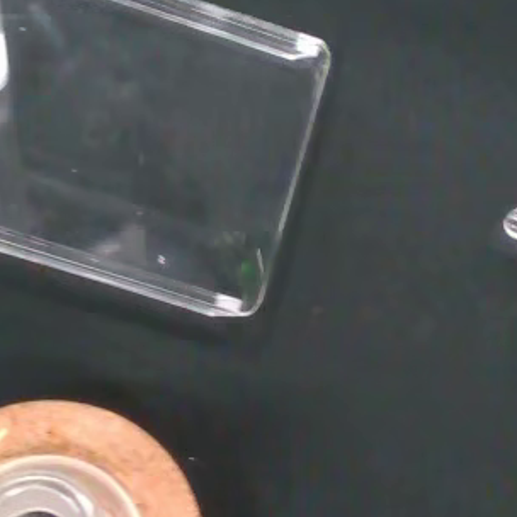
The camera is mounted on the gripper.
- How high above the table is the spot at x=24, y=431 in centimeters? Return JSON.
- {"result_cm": 1.8}
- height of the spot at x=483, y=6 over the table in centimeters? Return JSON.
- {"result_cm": 0.0}
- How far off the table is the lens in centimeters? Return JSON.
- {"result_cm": 29.3}
